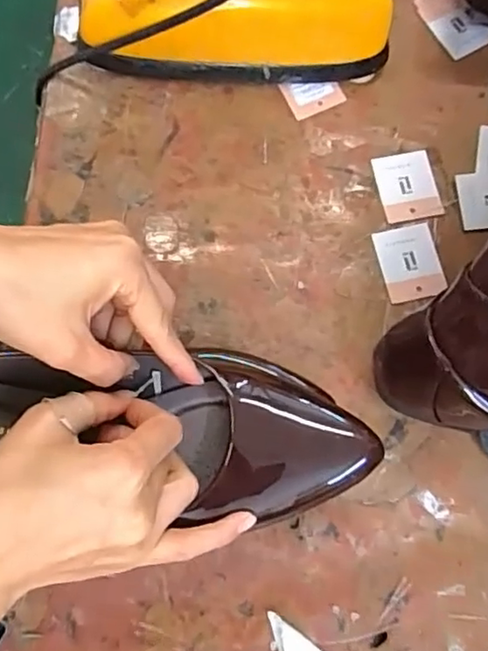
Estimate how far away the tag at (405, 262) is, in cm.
39.8
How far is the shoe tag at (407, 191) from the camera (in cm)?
40.9
